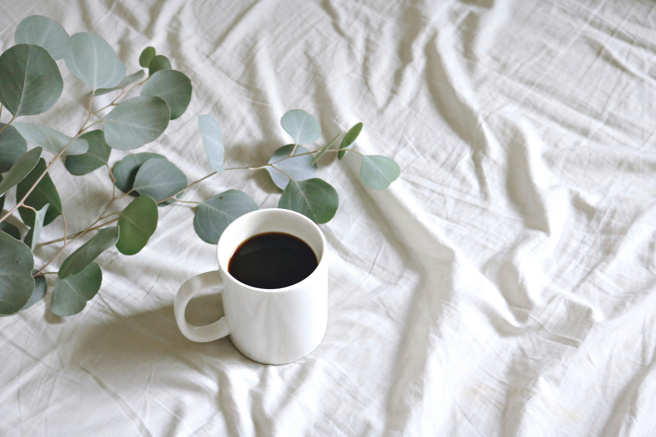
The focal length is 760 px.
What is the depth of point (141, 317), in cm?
63.4
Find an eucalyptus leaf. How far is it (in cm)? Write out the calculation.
Pixel: (50, 139)
Edges: (12, 125), (86, 150)
Span in pixels = sqrt((86 - 12)^2 + (150 - 125)^2) = 78 px
Real span ≈ 6.3 cm
Depth = focal length * real span / span in pixels = 760 * 6.3 / 78 = 61.4 cm
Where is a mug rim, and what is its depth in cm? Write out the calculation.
Pixel: (277, 212)
Edges: (216, 256), (325, 243)
Span in pixels = sqrt((325 - 216)^2 + (256 - 243)^2) = 110 px
Real span ≈ 8.4 cm
Depth = focal length * real span / span in pixels = 760 * 8.4 / 110 = 58.0 cm
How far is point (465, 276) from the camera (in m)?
0.643
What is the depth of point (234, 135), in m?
0.772
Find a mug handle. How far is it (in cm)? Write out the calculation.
Pixel: (184, 300)
Edges: (196, 275), (202, 342)
Span in pixels = sqrt((202 - 196)^2 + (342 - 275)^2) = 67 px
Real span ≈ 5.0 cm
Depth = focal length * real span / span in pixels = 760 * 5.0 / 67 = 56.7 cm
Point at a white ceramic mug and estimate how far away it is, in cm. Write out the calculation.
Pixel: (264, 308)
Edges: (243, 352), (295, 212)
Span in pixels = sqrt((295 - 243)^2 + (352 - 212)^2) = 149 px
Real span ≈ 11.2 cm
Depth = focal length * real span / span in pixels = 760 * 11.2 / 149 = 57.1 cm
